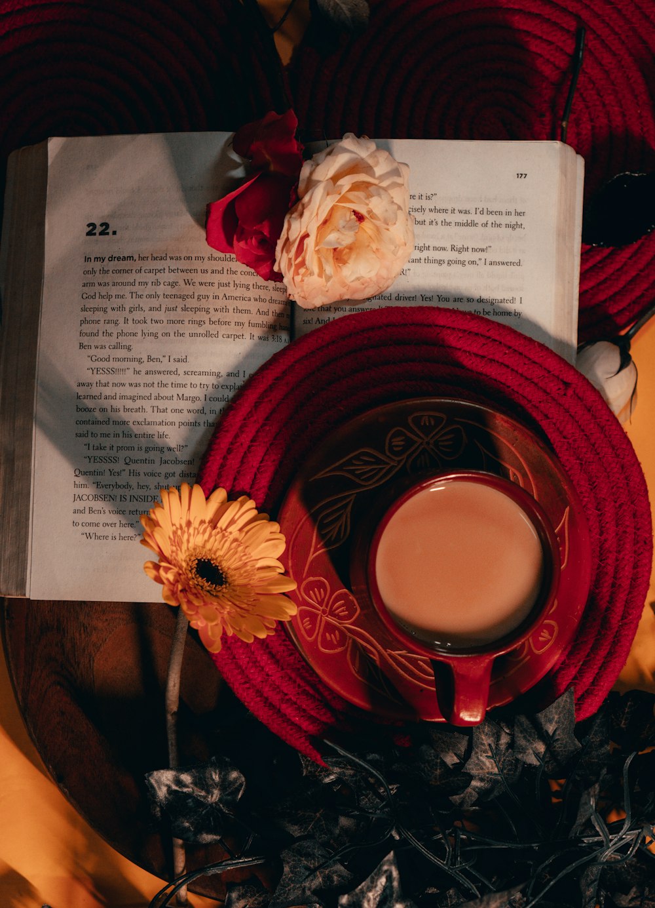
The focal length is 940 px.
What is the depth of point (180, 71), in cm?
44.3
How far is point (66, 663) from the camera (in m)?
0.427
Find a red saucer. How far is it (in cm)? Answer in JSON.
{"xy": [357, 490], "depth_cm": 39.8}
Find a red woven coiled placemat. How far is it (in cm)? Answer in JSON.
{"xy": [405, 372], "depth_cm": 41.2}
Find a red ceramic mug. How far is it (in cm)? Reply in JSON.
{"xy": [458, 577], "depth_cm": 37.7}
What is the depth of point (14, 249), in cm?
44.0
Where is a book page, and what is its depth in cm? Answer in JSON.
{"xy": [134, 348], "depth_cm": 42.8}
